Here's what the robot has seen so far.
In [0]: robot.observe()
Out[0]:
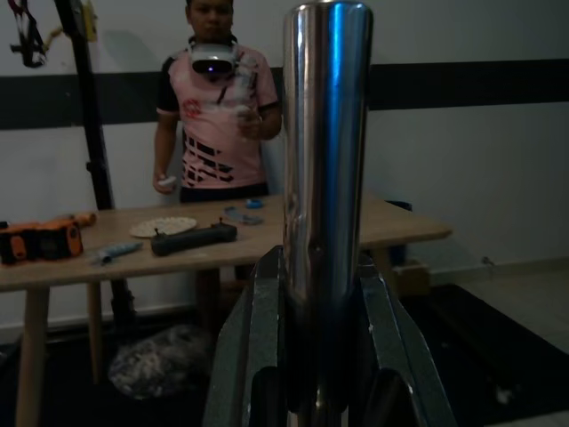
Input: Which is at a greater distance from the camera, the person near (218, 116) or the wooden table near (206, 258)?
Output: person
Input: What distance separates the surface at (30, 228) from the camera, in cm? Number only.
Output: 73.8
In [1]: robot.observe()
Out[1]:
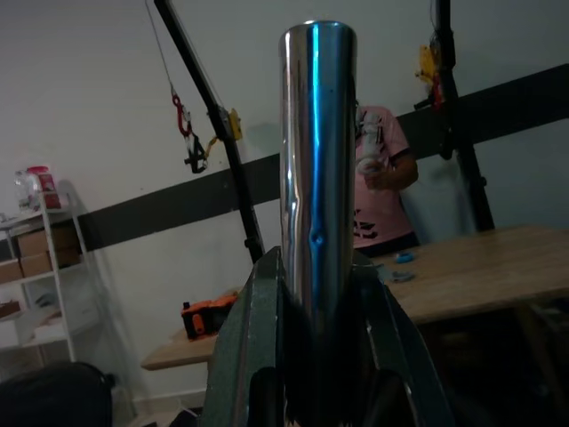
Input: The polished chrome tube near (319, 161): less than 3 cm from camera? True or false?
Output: false
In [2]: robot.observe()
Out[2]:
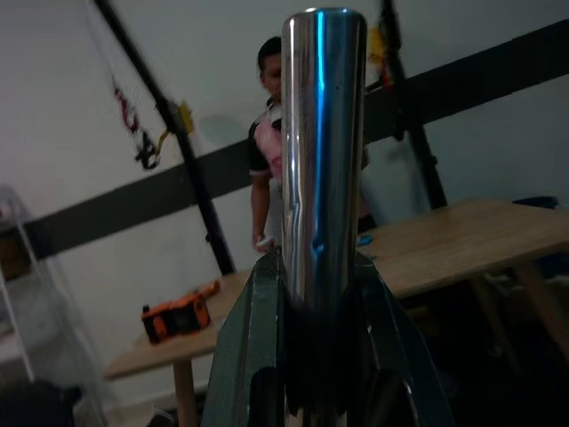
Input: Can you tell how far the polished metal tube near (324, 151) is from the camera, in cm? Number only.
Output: 7.3
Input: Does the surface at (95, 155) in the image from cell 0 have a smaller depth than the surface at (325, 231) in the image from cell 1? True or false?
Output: false
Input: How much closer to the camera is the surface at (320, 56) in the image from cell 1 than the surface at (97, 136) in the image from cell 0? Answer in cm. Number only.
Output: 120.2
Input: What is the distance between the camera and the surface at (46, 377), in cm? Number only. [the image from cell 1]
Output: 89.4
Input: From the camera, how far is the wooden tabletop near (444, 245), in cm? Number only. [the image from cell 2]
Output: 81.5
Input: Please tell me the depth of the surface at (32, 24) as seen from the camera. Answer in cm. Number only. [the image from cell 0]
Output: 100.2
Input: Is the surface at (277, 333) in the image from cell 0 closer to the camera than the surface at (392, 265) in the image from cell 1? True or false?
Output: true
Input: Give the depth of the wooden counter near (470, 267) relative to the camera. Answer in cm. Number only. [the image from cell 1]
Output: 84.5
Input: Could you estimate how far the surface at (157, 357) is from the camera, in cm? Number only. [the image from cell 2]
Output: 76.4
